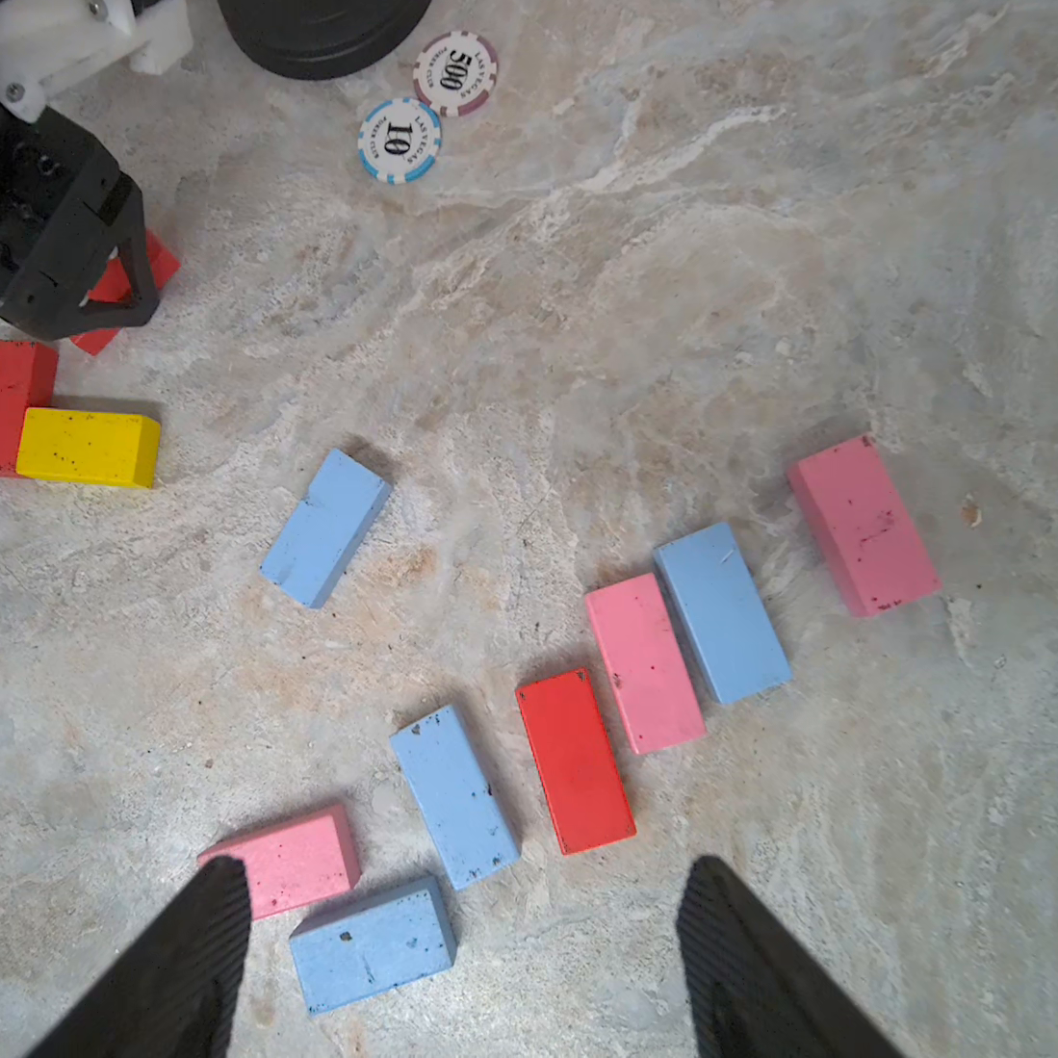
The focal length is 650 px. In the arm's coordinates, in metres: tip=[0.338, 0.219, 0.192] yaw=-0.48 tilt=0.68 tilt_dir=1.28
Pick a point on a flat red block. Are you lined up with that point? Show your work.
Flat red block: at (574, 761)
Spot straight below the gripper: (523, 737)
Offset right in the picture ≈ 0.020 m
Offset up in the picture ≈ -0.008 m
Picture right, in the arm's axes = (cos(yaw), sin(yaw)) = (cos(-0.48), sin(-0.48)) = (0.887, -0.462)
Picture up, in the arm's axes = (-sin(yaw), cos(yaw)) = (0.462, 0.887)
Move = offset right × picture right + offset up × picture up = 0.020 × (0.887, -0.462) + (-0.008) × (0.462, 0.887) = (0.014, -0.016) m
Goal = tip + move = (0.338, 0.219) + (0.014, -0.016) = (0.352, 0.203) m
Distance to move = √(0.014² + (-0.016)²) = 0.021 m
Lined up (within 0.02 m)? 0.021 ≥ 0.02, so no
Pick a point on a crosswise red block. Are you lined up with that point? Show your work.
Crosswise red block: at (6, 404)
Spot straight below the gripper: (523, 737)
Offset right in the picture ≈ -0.242 m
Offset up in the picture ≈ 0.136 m
Picture right, in the arm's axes = (cos(yaw), sin(yaw)) = (cos(-0.48), sin(-0.48)) = (0.887, -0.462)
Picture up, in the arm's axes = (-sin(yaw), cos(yaw)) = (0.462, 0.887)
Move = offset right × picture right + offset up × picture up = -0.242 × (0.887, -0.462) + 0.136 × (0.462, 0.887) = (-0.152, 0.232) m
Goal = tip + move = (0.338, 0.219) + (-0.152, 0.232) = (0.186, 0.451) m
Distance to move = √((-0.152)² + 0.232²) = 0.277 m
Lined up (within 0.02 m)? 0.277 ≥ 0.02, so no
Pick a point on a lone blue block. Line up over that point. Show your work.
Lone blue block: at (325, 529)
Spot straight below the gripper: (523, 737)
Offset right in the picture ≈ -0.083 m
Offset up in the picture ≈ 0.077 m
Picture right, in the arm's axes = (cos(yaw), sin(yaw)) = (cos(-0.48), sin(-0.48)) = (0.887, -0.462)
Picture up, in the arm's axes = (-sin(yaw), cos(yaw)) = (0.462, 0.887)
Move = offset right × picture right + offset up × picture up = -0.083 × (0.887, -0.462) + 0.077 × (0.462, 0.887) = (-0.038, 0.107) m
Goal = tip + move = (0.338, 0.219) + (-0.038, 0.107) = (0.300, 0.326) m
Distance to move = √((-0.038)² + 0.107²) = 0.114 m
Lined up already (within 0.02 m)? 0.114 ≥ 0.02, so no
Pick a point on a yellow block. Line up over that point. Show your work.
Yellow block: at (87, 448)
Spot straight below the gripper: (523, 737)
Offset right in the picture ≈ -0.198 m
Offset up in the picture ≈ 0.114 m
Picture right, in the arm's axes = (cos(yaw), sin(yaw)) = (cos(-0.48), sin(-0.48)) = (0.887, -0.462)
Picture up, in the arm's axes = (-sin(yaw), cos(yaw)) = (0.462, 0.887)
Move = offset right × picture right + offset up × picture up = -0.198 × (0.887, -0.462) + 0.114 × (0.462, 0.887) = (-0.123, 0.193) m
Goal = tip + move = (0.338, 0.219) + (-0.123, 0.193) = (0.215, 0.412) m
Distance to move = √((-0.123)² + 0.193²) = 0.229 m
Lined up already (within 0.02 m)? 0.229 ≥ 0.02, so no
